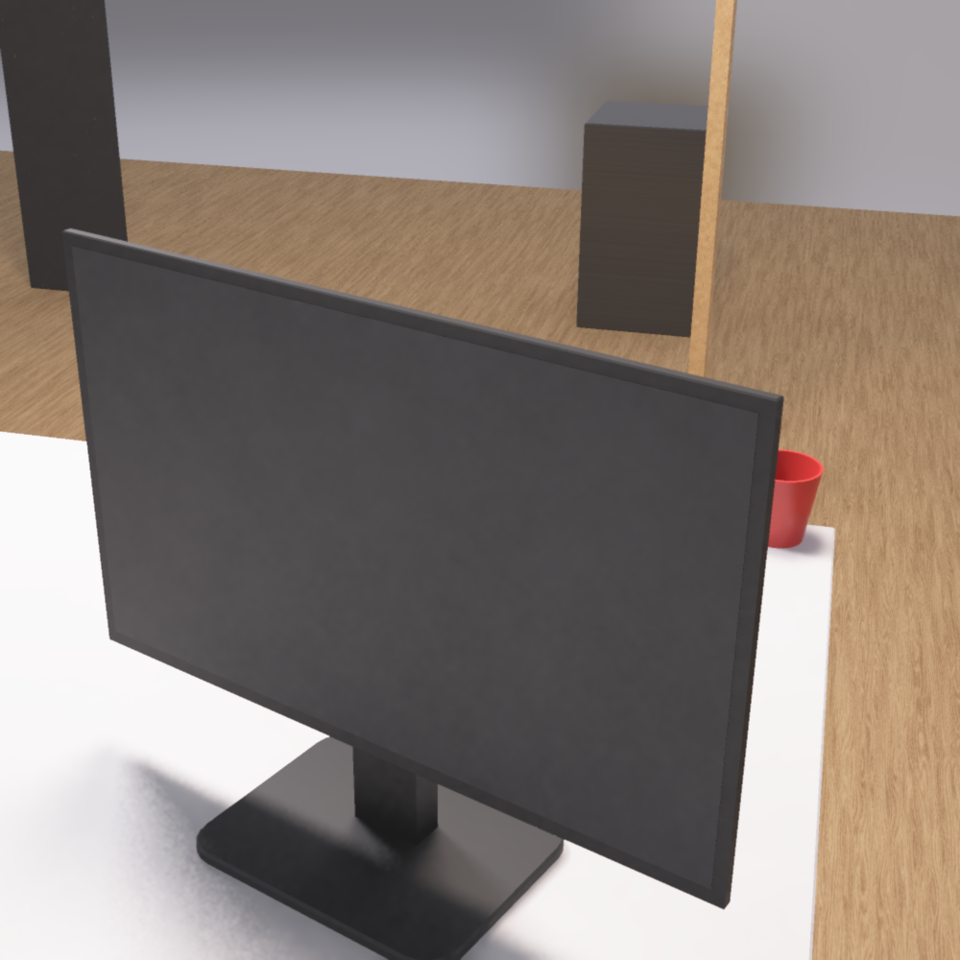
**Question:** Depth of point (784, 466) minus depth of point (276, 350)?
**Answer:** 559 mm.

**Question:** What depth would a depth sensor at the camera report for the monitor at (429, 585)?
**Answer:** 889 mm.

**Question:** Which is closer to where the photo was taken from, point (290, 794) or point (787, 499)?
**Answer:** Point (290, 794).

